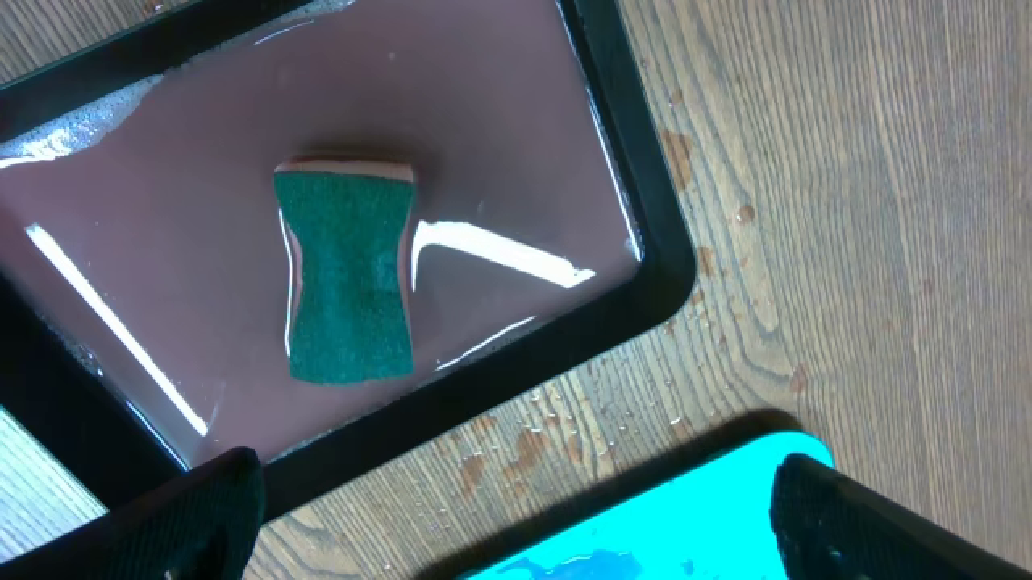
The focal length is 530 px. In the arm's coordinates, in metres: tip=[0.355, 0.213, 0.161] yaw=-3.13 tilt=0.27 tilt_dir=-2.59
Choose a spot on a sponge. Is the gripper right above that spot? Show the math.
Sponge: at (345, 269)
Going straight down, the gripper lands at: (437, 258)
Error right in the image ≈ -0.039 m
Error up in the image ≈ 0.004 m
Image right, in the arm's axes = (cos(yaw), sin(yaw)) = (cos(-3.13), sin(-3.13)) = (-1.000, -0.012)
Image up, in the arm's axes = (-sin(yaw), cos(yaw)) = (0.012, -1.000)
Move = error right × image right + error up × image up = -0.039 × (-1.000, -0.012) + 0.004 × (0.012, -1.000) = (0.039, -0.004) m
New position = tip + move = (0.355, 0.213) + (0.039, -0.004) = (0.394, 0.209) m
Length of the move = √(0.039² + (-0.004)²) = 0.039 m
Lined up (within 0.02 m)? 0.039 ≥ 0.02, so no
